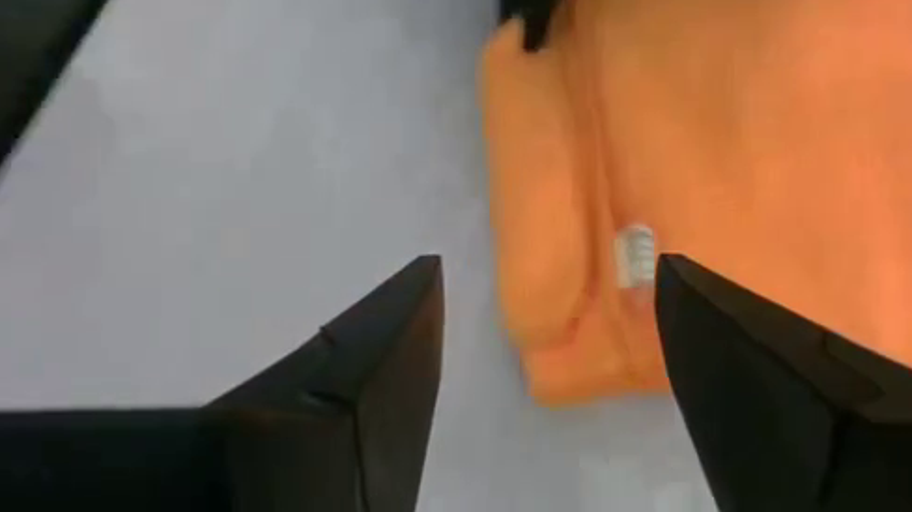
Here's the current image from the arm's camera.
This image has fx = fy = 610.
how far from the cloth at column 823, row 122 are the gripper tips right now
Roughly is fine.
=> 17 cm
